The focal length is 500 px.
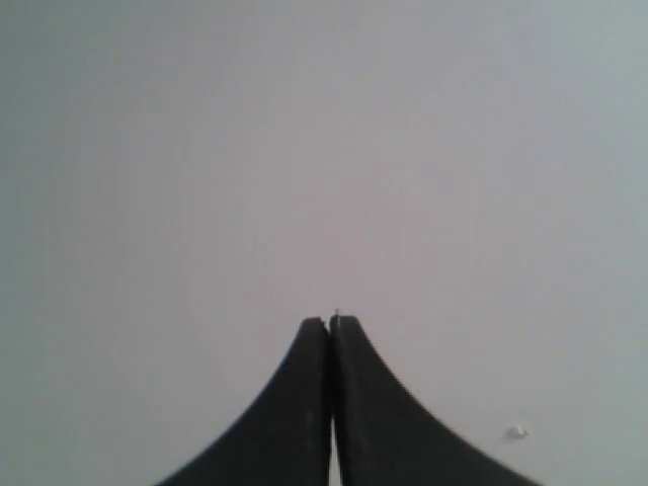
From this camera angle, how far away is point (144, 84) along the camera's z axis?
529 millimetres

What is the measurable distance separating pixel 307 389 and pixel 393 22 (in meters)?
0.491

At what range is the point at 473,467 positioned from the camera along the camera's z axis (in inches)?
2.37

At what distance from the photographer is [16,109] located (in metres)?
0.538

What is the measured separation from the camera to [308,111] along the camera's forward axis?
1.697 feet

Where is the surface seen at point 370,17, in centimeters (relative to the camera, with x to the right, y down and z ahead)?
(4.9, -20.8, 51.3)

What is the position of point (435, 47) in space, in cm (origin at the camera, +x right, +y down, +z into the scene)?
(11.5, -17.6, 50.7)

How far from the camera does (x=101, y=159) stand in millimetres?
533

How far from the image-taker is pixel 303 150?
1.697ft

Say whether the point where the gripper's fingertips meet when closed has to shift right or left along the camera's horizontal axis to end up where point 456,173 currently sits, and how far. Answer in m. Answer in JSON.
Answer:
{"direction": "right", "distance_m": 0.134}

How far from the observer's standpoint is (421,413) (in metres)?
0.075

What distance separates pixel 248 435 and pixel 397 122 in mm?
465

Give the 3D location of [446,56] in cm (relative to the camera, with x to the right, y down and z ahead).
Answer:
(12.5, -16.6, 50.6)

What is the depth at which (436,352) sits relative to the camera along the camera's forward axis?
0.507 meters

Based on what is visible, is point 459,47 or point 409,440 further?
point 459,47

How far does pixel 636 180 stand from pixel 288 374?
51.4cm

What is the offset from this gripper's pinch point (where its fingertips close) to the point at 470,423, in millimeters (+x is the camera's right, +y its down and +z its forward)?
(147, 172, 386)

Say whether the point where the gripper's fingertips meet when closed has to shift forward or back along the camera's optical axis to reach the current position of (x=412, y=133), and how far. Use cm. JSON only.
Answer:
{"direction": "forward", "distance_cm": 38.9}

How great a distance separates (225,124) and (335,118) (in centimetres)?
11.6

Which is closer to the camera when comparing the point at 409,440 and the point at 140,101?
the point at 409,440

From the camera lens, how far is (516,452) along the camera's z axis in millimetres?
503

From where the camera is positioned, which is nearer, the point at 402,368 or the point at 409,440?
the point at 409,440

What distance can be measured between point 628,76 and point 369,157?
0.263 meters

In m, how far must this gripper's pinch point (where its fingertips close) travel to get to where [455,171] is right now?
0.416
